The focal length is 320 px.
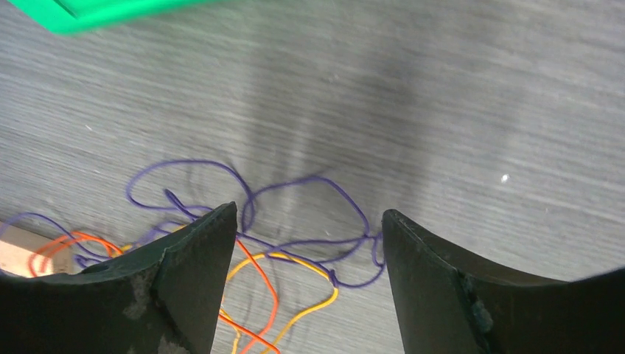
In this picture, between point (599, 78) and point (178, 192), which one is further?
point (178, 192)

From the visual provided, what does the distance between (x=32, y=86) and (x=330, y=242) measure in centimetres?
18.6

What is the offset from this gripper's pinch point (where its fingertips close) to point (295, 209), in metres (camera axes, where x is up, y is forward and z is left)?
(0.000, 0.024, 0.007)

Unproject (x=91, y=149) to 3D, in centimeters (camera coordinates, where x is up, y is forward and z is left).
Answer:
(1.7, 18.2, 12.8)

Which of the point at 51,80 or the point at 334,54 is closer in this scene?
the point at 334,54

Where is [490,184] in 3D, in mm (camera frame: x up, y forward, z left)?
(-3, 152, -85)

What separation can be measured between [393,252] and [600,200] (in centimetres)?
10.5

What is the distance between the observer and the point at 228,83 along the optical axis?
0.514ft

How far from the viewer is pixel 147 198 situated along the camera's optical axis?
0.614 ft

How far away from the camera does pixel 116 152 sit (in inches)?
7.07

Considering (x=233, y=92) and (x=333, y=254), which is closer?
(x=233, y=92)

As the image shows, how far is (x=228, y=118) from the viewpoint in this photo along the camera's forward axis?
0.163 meters

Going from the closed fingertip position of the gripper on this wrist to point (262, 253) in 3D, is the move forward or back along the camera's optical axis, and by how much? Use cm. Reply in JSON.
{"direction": "forward", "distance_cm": 3.7}

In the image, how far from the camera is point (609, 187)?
0.144 meters

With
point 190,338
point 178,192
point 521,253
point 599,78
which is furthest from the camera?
point 178,192

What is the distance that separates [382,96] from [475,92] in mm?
40

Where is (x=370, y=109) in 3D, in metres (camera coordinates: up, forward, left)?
(0.032, 0.150, -0.026)

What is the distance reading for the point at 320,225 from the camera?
17.5 centimetres

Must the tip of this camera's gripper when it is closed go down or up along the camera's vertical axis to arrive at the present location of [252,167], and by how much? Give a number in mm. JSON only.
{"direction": "up", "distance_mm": 23}

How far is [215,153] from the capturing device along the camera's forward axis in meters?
0.170

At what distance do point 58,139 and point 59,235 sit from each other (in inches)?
2.70

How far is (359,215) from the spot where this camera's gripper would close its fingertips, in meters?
0.033

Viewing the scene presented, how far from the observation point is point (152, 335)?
2.94 inches

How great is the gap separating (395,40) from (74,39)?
161 mm

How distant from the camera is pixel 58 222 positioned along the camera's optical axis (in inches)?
8.04

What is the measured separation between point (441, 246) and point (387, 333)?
12.0cm

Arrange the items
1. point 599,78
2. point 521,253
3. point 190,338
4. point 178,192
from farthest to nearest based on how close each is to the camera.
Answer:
point 178,192, point 521,253, point 599,78, point 190,338
